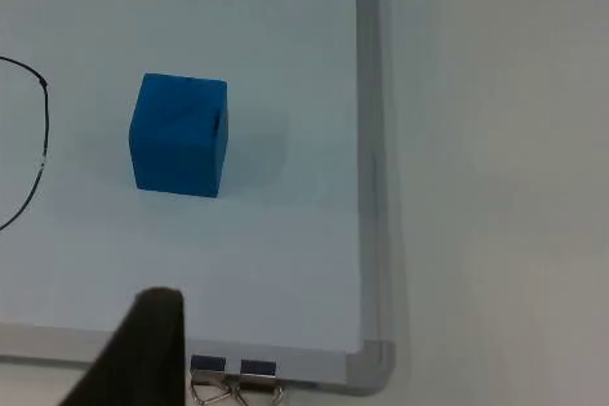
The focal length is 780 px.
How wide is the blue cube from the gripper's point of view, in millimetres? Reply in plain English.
My estimate is 56 millimetres.

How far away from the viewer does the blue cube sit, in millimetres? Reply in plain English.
Approximately 429 millimetres.

